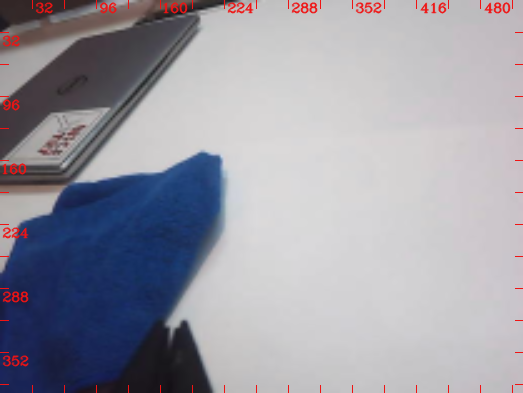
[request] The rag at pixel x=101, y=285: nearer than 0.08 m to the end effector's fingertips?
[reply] No.
